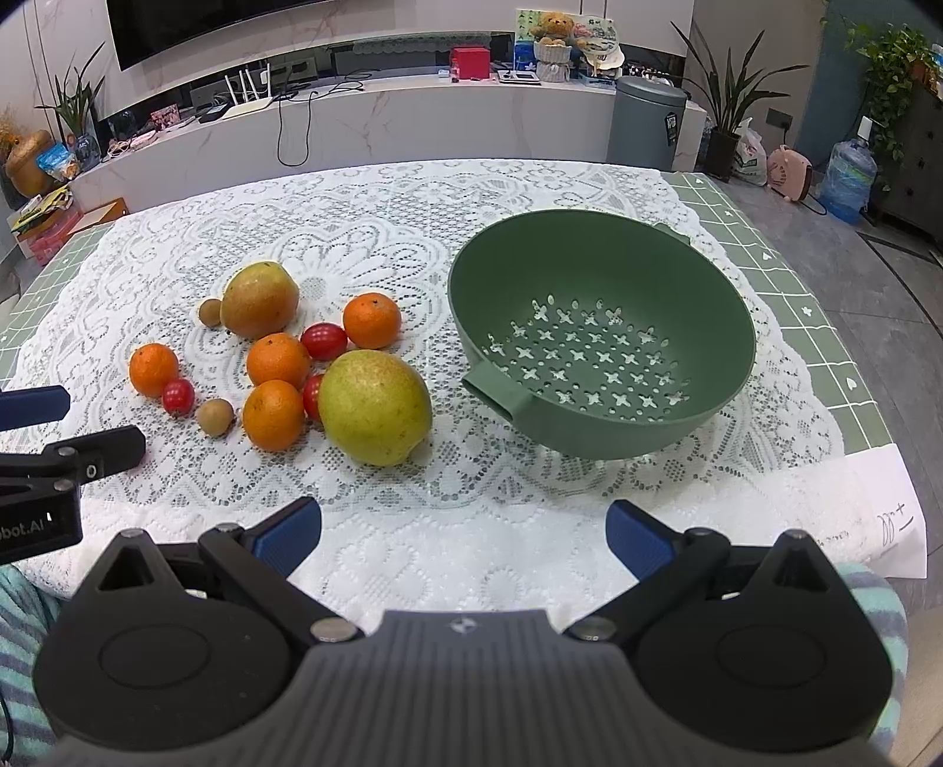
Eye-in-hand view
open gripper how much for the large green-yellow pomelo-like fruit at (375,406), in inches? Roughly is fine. 3 inches
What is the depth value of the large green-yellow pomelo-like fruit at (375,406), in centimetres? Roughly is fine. 24 centimetres
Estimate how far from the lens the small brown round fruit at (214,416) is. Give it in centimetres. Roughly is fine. 28 centimetres
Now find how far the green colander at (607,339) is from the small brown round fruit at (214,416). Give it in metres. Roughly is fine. 0.30 metres
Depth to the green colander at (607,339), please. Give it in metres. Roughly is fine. 0.34 metres
